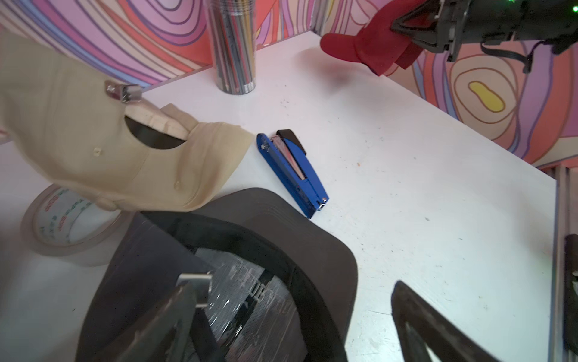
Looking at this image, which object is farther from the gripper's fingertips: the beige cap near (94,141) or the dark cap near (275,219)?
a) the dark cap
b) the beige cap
b
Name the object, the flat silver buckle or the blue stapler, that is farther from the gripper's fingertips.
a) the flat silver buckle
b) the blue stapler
b
